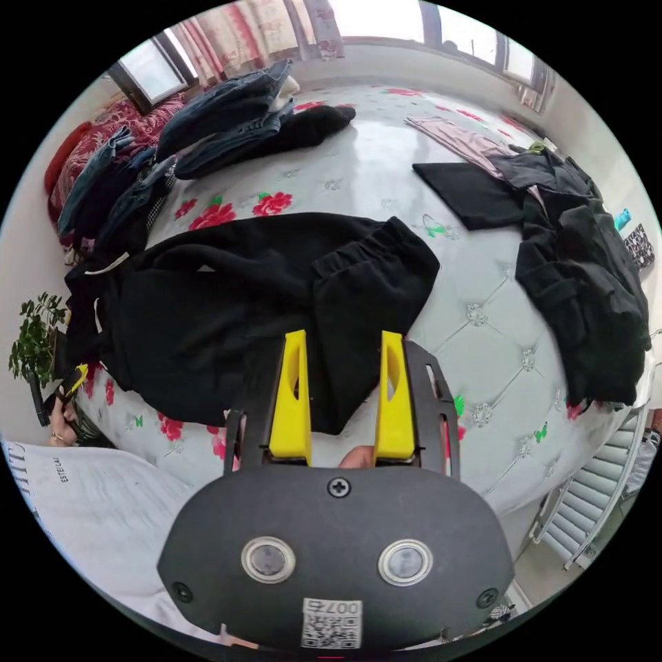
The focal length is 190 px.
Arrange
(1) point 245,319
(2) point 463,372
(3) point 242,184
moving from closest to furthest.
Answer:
(2) point 463,372, (1) point 245,319, (3) point 242,184

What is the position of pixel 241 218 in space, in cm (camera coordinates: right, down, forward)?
(-17.5, -23.0, 31.5)

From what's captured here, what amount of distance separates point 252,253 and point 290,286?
0.100 m

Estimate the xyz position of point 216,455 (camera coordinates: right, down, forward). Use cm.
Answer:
(-17.3, 18.2, 22.9)

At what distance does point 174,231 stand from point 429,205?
1.915ft

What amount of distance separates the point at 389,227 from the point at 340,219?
74 mm

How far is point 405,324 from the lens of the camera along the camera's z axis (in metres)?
0.215

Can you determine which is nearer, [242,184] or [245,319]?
[245,319]

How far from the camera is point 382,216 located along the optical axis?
0.873ft

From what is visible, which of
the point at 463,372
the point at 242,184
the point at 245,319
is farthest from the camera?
the point at 242,184

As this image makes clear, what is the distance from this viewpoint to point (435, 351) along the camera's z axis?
21.4 centimetres

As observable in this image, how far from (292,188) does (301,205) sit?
0.217ft

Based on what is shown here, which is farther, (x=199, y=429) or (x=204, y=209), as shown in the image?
(x=204, y=209)

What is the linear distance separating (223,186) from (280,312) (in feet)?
1.394

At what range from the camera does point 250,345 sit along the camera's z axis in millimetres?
249

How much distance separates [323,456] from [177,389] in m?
0.251

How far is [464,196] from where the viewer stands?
0.245 meters

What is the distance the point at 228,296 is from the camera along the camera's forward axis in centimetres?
27.0

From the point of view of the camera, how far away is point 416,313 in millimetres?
220

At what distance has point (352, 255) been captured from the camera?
0.790 feet

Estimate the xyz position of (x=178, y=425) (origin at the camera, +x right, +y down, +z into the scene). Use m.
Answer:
(-0.260, 0.155, 0.249)

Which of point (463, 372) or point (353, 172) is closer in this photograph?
point (463, 372)

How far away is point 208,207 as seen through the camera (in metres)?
0.349
